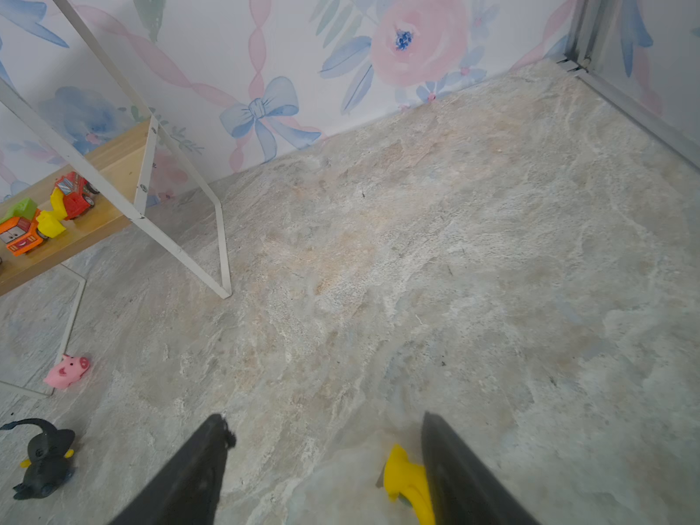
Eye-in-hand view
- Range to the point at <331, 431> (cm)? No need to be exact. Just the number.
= 26
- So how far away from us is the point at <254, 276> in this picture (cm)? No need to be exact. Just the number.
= 39
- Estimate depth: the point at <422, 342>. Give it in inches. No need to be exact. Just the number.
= 11
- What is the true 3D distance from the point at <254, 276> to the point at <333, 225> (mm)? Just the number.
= 125
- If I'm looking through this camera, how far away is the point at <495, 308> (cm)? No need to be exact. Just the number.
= 29
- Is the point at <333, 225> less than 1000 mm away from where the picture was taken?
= yes
